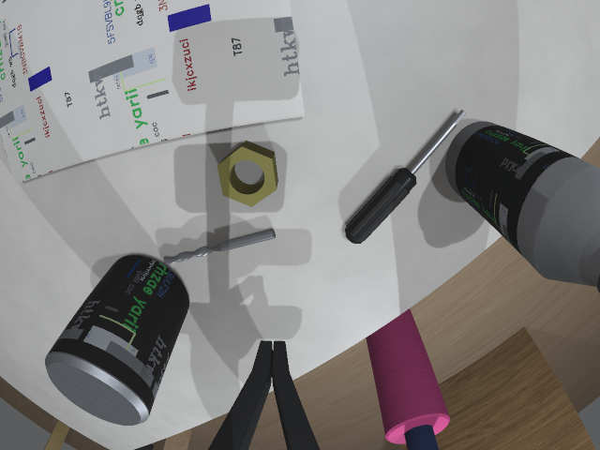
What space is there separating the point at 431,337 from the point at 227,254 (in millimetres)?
1303

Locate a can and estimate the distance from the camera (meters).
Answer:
(121, 341), 0.148 meters

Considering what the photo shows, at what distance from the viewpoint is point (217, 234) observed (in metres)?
0.210

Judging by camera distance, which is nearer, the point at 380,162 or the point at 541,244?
the point at 541,244

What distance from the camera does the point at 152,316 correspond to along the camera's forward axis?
0.178 meters

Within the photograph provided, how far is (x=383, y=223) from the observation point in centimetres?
20.6

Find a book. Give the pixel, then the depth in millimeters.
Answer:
(138, 74), 148 millimeters

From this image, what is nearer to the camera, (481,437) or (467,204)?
(467,204)

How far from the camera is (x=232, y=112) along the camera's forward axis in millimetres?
161

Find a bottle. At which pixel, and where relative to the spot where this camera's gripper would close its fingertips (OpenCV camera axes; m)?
(532, 198), offset (0.108, -0.064, -0.021)

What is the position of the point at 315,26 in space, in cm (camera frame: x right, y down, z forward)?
(0.9, -11.1, 14.9)

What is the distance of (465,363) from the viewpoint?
4.447 ft

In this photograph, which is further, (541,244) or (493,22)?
(493,22)

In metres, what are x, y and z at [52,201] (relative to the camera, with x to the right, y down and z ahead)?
(-0.202, -0.020, 0.197)

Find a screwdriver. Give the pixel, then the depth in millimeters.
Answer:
(392, 192), 180 millimeters

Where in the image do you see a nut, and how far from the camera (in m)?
[241,187], 0.184 m

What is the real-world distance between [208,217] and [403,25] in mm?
174

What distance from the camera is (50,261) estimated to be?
224mm

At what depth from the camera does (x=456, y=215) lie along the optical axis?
203 millimetres

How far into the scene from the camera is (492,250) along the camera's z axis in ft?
3.382

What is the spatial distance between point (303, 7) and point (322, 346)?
0.853 ft

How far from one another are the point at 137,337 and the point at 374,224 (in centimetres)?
16.1
